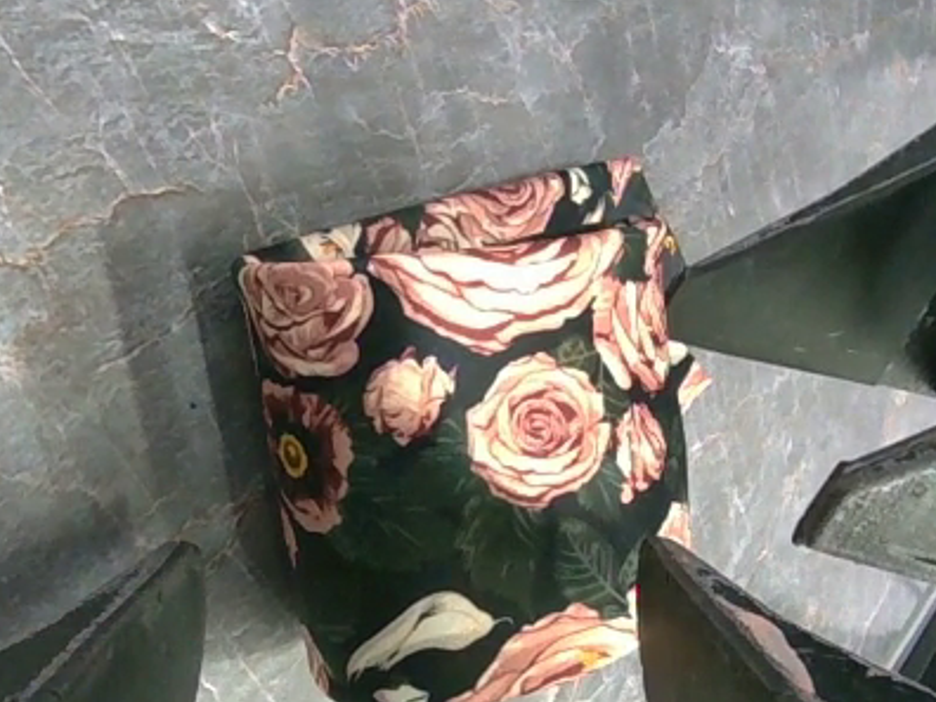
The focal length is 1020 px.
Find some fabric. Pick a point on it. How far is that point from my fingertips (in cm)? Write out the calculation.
Where the fingertips would meet: at (415, 563), depth ≈ 14.9 cm
Fabric: at (478, 379), depth ≈ 14.1 cm
Forward = object depth - fingertip depth = 14.1 - 14.9 = -0.8 cm
Right of the fingertips ≈ 0.9 cm
Down from the fingertips ≈ -2.6 cm
Straight-line distance = √(forward² + right² + down²) = √((-0.8)² + 0.9² + (-2.6)²) = 2.9 cm
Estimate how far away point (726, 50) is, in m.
0.316
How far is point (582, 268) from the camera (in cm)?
14.7
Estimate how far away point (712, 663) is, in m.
0.107
